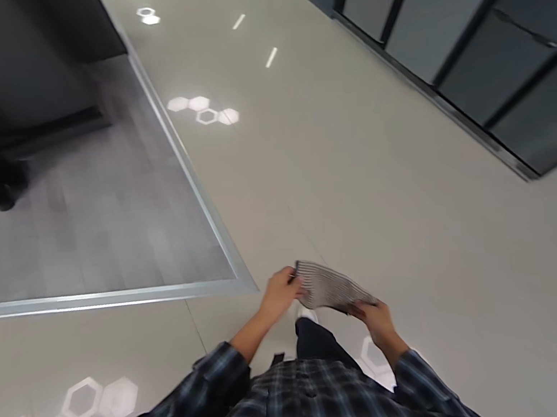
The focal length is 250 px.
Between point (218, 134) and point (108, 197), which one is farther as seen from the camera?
point (218, 134)

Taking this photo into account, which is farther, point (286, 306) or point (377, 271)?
point (377, 271)

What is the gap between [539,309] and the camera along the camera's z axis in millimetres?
974

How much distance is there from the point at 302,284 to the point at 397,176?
1.32m

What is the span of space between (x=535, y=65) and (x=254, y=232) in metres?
2.05

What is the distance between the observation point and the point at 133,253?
1533 mm

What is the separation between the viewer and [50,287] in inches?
56.68

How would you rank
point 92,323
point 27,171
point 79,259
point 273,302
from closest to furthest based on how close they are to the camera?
point 273,302 < point 92,323 < point 79,259 < point 27,171

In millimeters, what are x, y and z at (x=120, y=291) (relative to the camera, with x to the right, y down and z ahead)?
(-843, 444, 1351)

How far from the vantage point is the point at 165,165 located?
178.4 centimetres

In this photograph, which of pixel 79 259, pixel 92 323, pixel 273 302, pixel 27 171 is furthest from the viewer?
pixel 27 171

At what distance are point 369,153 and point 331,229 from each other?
1.891ft

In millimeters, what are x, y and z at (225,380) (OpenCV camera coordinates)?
(-82, 269, 396)

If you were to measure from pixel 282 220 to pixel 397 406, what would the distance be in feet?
4.67

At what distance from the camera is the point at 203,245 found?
1585 mm

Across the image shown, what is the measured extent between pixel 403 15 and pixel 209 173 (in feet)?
6.82

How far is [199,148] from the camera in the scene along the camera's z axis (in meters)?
1.96

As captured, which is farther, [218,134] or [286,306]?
[218,134]

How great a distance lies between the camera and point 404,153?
5.187ft

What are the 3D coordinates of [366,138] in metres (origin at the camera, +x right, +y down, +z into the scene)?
(0.606, -0.481, 1.738)

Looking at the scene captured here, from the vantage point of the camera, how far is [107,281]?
148.5 centimetres

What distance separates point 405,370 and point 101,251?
1.69m

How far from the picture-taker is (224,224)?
5.410 feet
